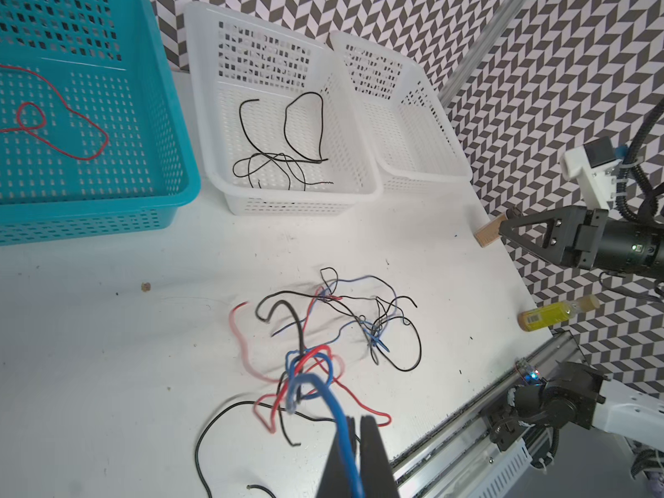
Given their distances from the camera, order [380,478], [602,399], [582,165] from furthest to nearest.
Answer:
[602,399]
[582,165]
[380,478]

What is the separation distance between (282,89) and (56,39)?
1.132 feet

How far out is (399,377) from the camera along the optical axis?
17.55 inches

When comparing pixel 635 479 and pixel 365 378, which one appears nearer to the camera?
pixel 365 378

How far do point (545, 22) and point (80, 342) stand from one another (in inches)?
40.01

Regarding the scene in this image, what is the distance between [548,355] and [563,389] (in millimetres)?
250

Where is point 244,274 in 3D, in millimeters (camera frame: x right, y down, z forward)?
(-131, 40, 435)

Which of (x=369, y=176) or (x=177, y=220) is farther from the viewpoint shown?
(x=369, y=176)

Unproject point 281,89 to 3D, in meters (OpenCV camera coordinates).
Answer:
(-0.104, -0.317, 0.636)

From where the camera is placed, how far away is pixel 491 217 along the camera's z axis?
0.785 metres

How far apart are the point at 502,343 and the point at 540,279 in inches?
9.64

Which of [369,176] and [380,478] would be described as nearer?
[380,478]

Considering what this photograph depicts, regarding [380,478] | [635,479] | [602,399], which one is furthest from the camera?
[635,479]

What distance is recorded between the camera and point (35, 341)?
307 mm

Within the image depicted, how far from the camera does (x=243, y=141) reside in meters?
0.547

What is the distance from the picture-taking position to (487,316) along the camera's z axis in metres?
0.586

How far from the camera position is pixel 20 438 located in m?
0.267

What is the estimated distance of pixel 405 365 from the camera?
1.510 feet

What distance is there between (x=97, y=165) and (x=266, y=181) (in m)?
0.234

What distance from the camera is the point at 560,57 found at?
2.059ft

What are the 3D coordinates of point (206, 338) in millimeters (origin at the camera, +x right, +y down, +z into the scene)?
(-165, 114, 373)

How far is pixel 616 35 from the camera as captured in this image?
0.548 meters

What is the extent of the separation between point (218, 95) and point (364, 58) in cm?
34.3
